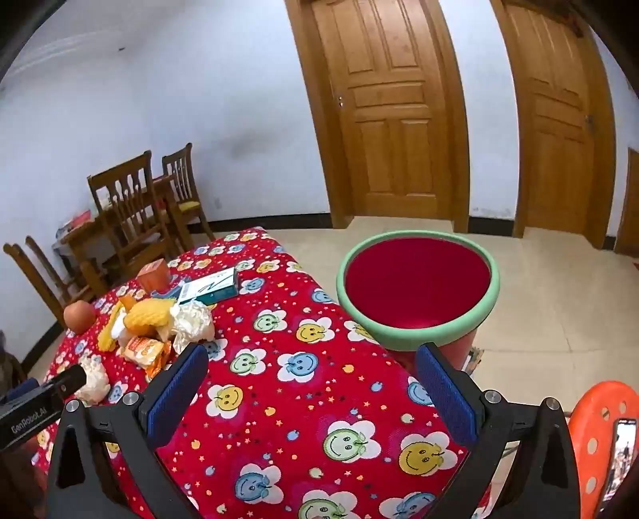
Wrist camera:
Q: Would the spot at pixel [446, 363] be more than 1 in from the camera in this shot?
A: yep
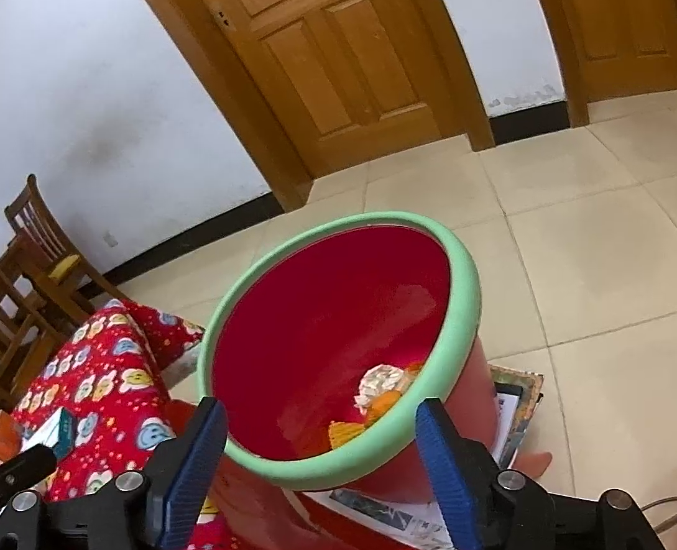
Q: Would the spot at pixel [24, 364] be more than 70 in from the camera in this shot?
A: nope
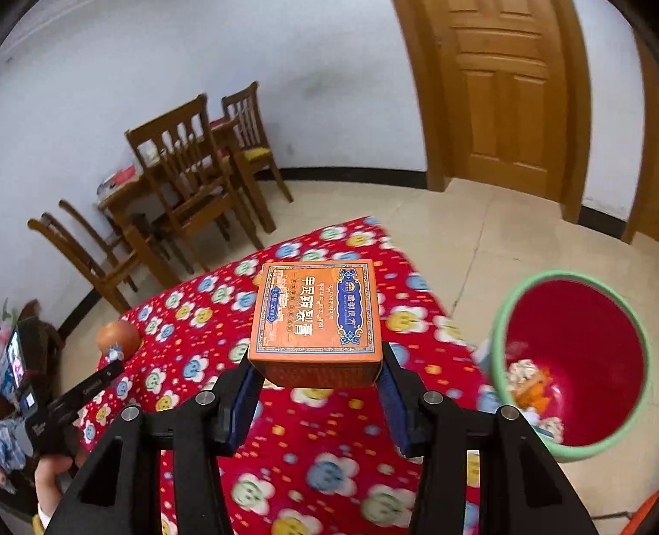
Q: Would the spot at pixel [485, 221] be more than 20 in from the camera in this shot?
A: yep
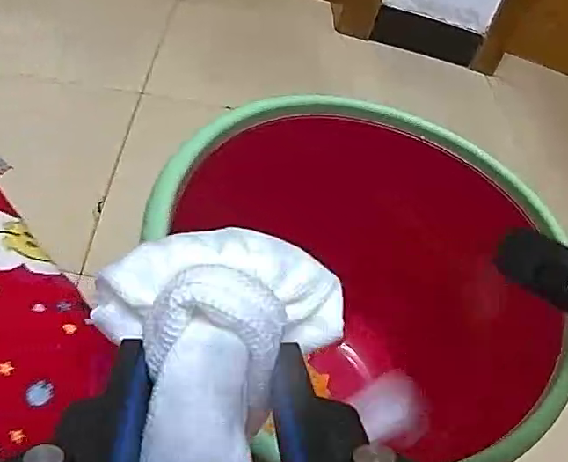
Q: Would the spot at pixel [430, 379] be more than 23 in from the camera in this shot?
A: nope
